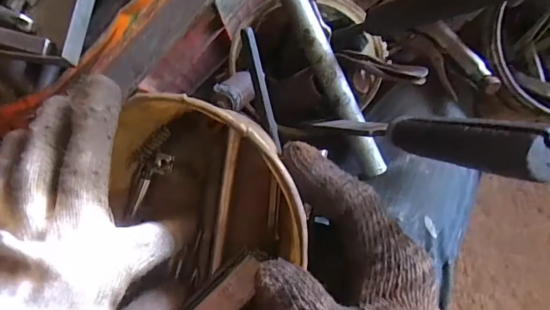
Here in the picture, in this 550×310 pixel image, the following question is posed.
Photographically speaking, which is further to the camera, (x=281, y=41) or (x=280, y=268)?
(x=281, y=41)

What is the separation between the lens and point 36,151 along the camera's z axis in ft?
0.721

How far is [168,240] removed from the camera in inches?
9.50

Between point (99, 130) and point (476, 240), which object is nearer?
point (99, 130)

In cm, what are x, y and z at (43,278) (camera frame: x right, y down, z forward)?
(-11.8, 6.3, 19.6)

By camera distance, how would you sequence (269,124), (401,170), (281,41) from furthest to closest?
(281,41), (401,170), (269,124)

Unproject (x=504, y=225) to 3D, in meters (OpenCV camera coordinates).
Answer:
(0.338, 0.106, 0.652)

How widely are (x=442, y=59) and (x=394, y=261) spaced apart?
1.152 ft

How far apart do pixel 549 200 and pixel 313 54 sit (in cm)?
44.9

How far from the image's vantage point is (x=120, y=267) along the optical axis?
0.691ft

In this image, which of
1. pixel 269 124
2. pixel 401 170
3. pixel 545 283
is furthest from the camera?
pixel 545 283

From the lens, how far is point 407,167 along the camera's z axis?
458 mm

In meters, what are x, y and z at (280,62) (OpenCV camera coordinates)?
(0.005, -0.117, 0.530)

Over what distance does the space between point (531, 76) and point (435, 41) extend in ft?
0.386

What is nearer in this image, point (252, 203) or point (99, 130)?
point (99, 130)

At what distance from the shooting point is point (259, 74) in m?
0.364

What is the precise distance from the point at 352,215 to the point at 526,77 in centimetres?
40.0

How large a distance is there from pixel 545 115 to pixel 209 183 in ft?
1.331

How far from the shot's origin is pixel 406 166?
1.502ft

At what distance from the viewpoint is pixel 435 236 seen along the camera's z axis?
0.429 m

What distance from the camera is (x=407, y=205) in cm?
43.5

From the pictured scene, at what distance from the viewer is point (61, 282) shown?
0.193 m

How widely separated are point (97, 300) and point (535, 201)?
650 mm
